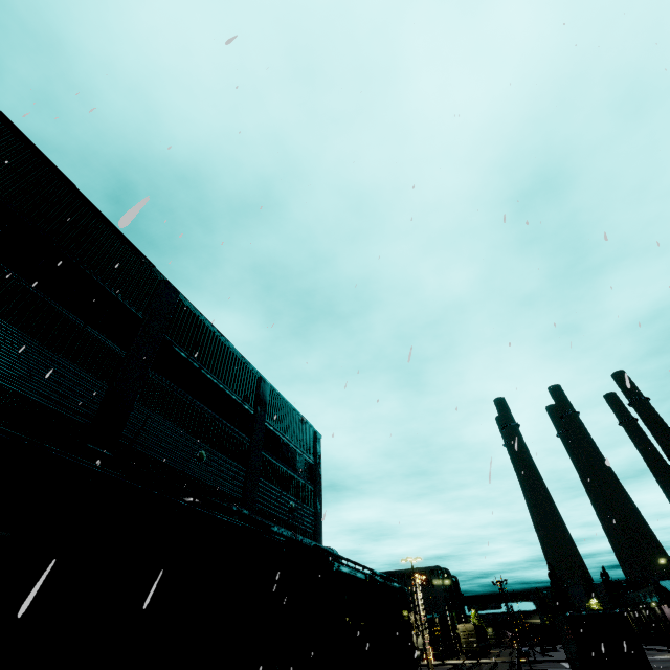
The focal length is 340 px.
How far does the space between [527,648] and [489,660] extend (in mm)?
21504

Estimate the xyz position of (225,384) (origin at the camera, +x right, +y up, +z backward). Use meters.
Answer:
(-5.53, -2.51, -16.94)

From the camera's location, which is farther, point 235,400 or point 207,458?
point 235,400

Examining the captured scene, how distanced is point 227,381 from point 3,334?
9367 mm

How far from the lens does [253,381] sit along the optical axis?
19578 mm

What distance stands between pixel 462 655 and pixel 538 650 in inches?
601

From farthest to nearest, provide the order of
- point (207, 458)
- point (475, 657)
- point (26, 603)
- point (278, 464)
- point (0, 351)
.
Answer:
1. point (475, 657)
2. point (278, 464)
3. point (207, 458)
4. point (0, 351)
5. point (26, 603)

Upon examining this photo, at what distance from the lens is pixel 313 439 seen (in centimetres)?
2533

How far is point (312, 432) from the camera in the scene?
2548cm

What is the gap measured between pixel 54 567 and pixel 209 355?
416 inches

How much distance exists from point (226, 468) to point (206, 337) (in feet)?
20.5

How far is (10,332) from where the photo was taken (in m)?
8.81

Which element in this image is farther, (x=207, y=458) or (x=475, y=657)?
(x=475, y=657)

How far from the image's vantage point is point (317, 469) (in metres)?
24.0

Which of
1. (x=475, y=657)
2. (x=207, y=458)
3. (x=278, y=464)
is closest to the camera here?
(x=207, y=458)

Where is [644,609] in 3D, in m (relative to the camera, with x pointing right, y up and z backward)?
(58.23, -51.73, -63.06)

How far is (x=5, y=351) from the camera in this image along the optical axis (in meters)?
8.59

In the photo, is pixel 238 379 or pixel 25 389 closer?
pixel 25 389

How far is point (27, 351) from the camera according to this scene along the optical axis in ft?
29.7

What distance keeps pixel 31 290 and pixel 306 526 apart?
60.2ft

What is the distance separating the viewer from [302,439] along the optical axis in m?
23.5

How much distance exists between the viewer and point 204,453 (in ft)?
45.3

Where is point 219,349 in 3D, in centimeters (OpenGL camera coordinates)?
(-597, -73, -1730)
